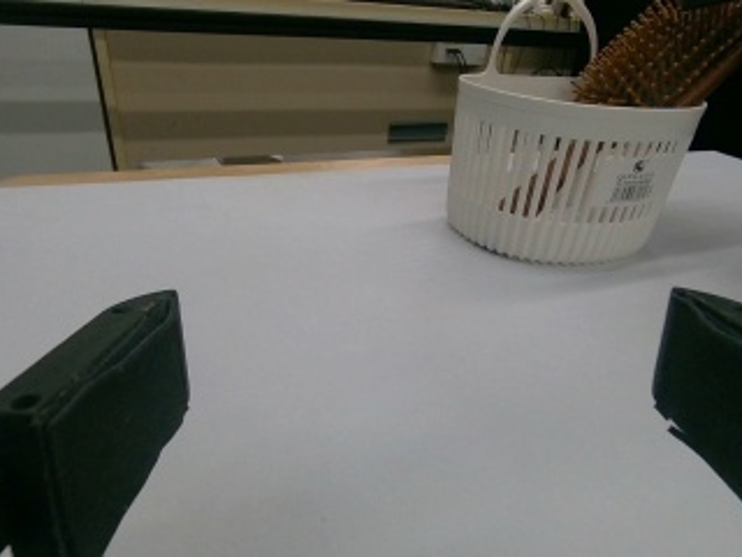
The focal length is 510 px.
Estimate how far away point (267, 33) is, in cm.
104.6
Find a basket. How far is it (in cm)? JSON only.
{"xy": [564, 168], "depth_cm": 29.0}
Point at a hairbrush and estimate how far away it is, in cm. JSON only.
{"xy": [666, 63], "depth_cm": 32.8}
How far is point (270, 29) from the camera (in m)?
1.04
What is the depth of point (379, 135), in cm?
160.1
